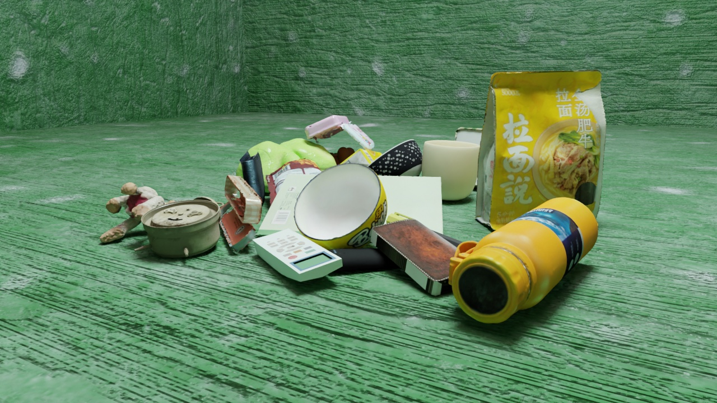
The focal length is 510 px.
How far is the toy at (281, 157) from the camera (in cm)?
102.4
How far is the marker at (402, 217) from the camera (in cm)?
65.2
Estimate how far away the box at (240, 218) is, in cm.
70.8
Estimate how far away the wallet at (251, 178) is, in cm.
86.1
